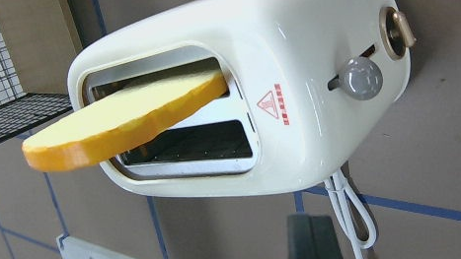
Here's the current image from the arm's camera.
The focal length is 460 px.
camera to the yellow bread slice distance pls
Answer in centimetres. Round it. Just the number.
24
